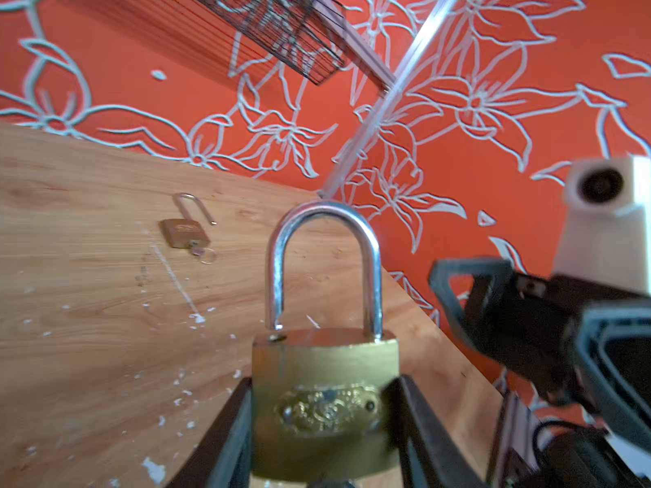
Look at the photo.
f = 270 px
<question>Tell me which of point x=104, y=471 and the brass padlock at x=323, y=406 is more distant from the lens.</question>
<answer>Point x=104, y=471</answer>
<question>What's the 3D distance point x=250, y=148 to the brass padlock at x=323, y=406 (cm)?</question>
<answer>About 68.7cm</answer>
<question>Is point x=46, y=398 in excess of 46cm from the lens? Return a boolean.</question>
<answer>False</answer>
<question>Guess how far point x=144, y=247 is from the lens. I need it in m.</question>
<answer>About 0.357m</answer>
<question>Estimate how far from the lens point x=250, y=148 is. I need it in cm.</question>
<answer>About 68.4cm</answer>
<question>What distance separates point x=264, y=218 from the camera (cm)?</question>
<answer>About 59.5cm</answer>
